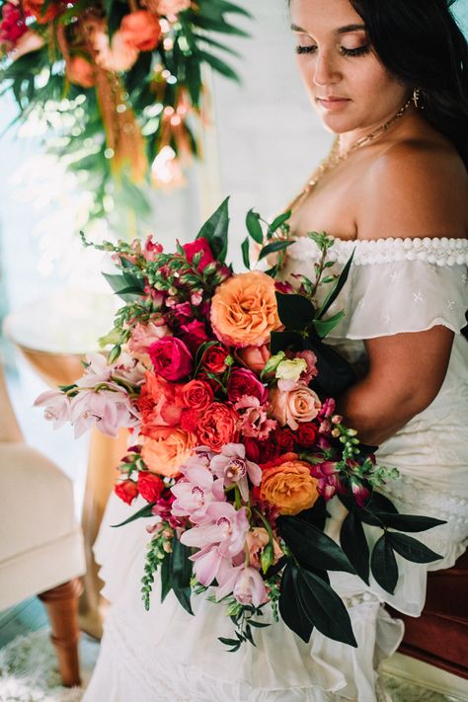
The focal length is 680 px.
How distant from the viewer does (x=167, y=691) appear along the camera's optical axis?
121 centimetres

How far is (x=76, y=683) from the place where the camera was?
1692mm

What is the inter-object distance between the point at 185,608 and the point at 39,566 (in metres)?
0.52

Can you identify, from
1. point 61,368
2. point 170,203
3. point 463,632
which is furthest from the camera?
point 170,203

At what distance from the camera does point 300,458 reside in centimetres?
109

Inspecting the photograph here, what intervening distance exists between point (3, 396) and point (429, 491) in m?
1.03

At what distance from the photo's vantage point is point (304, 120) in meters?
1.94

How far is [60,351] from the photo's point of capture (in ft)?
5.94

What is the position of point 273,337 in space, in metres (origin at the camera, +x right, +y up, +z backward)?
(0.06, 0.02, -1.03)

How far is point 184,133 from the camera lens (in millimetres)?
2070

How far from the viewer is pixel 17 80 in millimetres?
1942

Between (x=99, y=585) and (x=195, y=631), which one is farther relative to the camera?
(x=99, y=585)

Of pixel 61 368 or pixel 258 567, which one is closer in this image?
pixel 258 567

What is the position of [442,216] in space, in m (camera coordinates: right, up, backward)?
(0.35, 0.22, -1.12)

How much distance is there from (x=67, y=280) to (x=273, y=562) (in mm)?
2374

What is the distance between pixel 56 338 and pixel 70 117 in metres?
0.72

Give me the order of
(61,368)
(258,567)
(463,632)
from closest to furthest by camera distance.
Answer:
(258,567) → (463,632) → (61,368)

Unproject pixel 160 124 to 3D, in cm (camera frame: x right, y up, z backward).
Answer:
(-22, 68, -205)

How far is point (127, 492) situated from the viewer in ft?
3.85

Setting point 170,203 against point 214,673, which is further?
point 170,203

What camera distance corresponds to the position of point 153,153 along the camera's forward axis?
2113 millimetres

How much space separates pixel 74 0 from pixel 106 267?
47.4 inches

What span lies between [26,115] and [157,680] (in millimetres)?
1558
